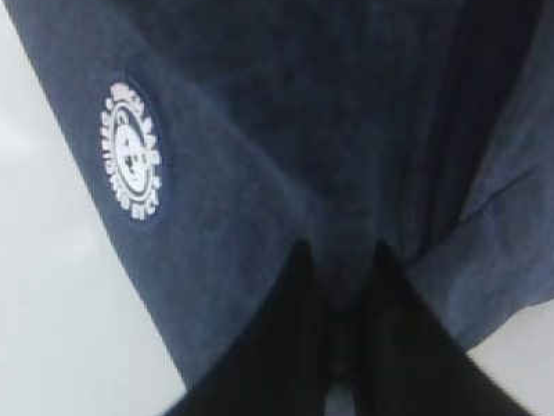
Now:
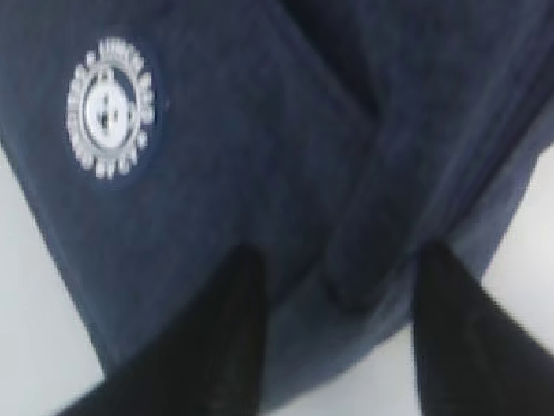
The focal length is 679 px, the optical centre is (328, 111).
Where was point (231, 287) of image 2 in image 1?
on the gripper
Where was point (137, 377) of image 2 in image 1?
on the gripper
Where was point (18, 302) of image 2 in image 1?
out of view
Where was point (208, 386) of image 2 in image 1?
on the gripper
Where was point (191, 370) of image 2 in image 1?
on the gripper
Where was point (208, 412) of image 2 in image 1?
on the gripper
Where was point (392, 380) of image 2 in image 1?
out of view
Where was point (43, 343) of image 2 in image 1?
out of view
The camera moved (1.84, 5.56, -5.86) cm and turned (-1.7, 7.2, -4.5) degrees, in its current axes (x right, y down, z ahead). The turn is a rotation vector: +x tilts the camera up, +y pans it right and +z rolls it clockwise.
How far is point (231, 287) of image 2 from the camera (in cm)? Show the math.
Match in image 1: it moves with the camera, so can't triangulate
Depth by eye ≈ 10.1 cm
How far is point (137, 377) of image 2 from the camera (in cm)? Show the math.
Match in image 1: it moves with the camera, so can't triangulate
Depth by eye ≈ 7.8 cm
